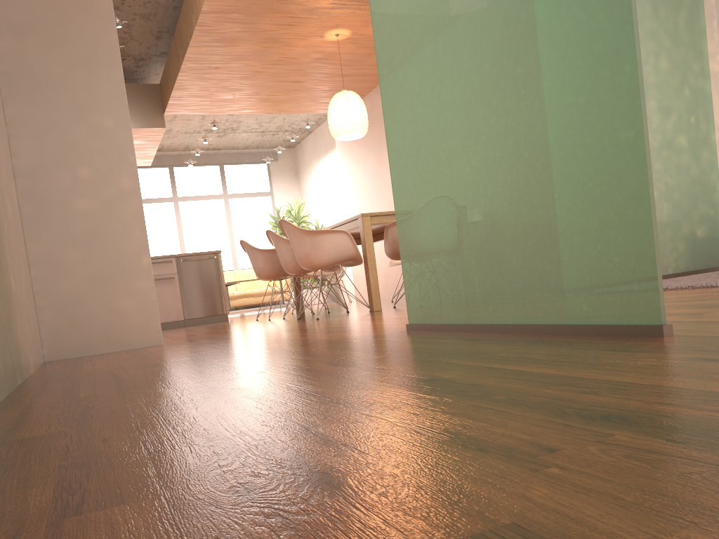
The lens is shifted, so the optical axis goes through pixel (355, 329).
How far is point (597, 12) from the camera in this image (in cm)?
156

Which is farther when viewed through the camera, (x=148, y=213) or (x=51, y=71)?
(x=148, y=213)

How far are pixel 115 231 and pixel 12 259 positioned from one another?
3.68 ft

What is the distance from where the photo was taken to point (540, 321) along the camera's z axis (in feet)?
6.31

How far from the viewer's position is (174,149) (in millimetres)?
12334

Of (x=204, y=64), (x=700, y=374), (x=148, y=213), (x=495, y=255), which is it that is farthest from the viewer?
(x=148, y=213)

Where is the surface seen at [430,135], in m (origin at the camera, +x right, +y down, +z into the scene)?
(0.28, -0.74, 2.34)

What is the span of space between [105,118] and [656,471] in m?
4.15

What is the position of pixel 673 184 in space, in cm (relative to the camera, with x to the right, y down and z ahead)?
(228, -104, 445)

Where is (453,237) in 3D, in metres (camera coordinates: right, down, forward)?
(0.37, -0.34, 2.30)

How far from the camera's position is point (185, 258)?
24.9 feet

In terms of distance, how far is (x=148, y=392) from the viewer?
170 centimetres

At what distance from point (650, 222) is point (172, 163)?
12137mm

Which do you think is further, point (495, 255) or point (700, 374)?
point (495, 255)

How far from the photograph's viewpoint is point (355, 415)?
1036 millimetres

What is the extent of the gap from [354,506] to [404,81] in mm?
2196

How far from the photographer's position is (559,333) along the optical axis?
6.03 ft

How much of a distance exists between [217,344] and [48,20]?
7.63 ft

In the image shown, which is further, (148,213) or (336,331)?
(148,213)

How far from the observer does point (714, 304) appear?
2.14 m

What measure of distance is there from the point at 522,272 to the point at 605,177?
433 millimetres

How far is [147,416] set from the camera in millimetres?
1300

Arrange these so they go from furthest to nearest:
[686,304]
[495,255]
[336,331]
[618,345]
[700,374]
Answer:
[336,331]
[686,304]
[495,255]
[618,345]
[700,374]
